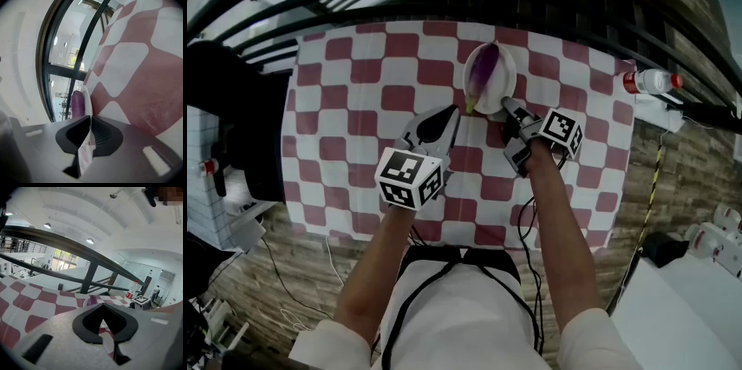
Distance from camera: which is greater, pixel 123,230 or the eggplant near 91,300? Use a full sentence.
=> Checking pixel 123,230 against the eggplant near 91,300, the farther from the camera turns out to be pixel 123,230.
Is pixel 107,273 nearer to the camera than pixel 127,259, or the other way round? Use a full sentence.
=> Between pixel 127,259 and pixel 107,273, the one closer to the camera is pixel 107,273.
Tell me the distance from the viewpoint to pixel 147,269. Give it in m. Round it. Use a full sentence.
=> In this image, the depth of pixel 147,269 is roughly 2.4 m.
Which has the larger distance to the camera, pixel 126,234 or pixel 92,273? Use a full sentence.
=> Looking at pixel 126,234 and pixel 92,273, the one further back is pixel 126,234.
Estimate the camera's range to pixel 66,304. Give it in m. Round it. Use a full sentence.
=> The estimated depth of pixel 66,304 from the camera is 0.2 m.
